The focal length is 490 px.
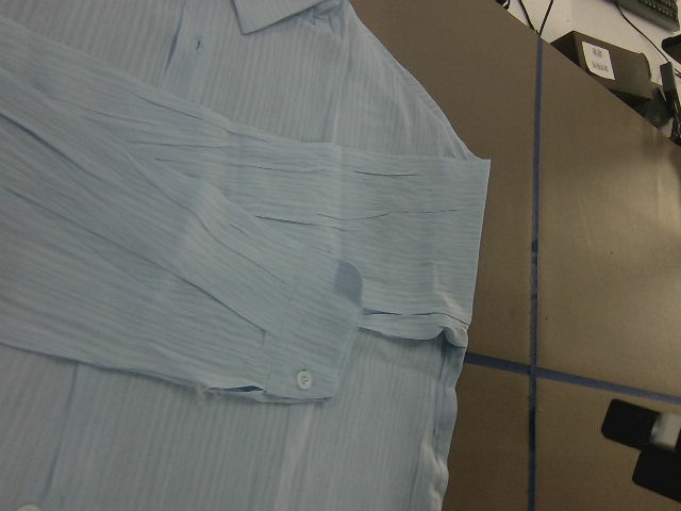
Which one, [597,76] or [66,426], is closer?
[66,426]

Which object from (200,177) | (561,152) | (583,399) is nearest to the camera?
(200,177)

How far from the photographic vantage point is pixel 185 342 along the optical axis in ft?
0.99

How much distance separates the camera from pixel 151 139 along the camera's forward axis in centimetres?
31.3

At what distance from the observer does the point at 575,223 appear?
58.7cm

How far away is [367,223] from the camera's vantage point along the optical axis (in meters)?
0.40

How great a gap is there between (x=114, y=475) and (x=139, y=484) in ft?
0.05

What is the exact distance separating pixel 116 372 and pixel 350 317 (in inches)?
6.47

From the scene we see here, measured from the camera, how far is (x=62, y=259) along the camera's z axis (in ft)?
0.90

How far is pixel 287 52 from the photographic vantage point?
387 millimetres

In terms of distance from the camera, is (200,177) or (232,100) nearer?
(200,177)

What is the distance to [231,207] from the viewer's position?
33.7 centimetres

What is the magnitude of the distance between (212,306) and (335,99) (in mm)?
198

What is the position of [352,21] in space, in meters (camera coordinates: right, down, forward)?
(0.010, -0.203, 0.425)

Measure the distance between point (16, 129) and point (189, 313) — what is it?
14.0cm

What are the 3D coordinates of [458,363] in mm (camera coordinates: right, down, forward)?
(101, 91, 429)

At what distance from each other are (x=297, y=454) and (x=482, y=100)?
394 millimetres

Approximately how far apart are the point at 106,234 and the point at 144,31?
0.457 feet

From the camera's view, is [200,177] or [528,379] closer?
[200,177]

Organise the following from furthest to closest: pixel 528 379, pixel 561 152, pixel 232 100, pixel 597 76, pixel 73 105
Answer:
pixel 597 76 → pixel 561 152 → pixel 528 379 → pixel 232 100 → pixel 73 105

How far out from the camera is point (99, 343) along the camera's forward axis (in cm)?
27.6

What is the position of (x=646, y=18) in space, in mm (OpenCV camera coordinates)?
(591, -464, 951)

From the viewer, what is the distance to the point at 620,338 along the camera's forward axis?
0.60 m
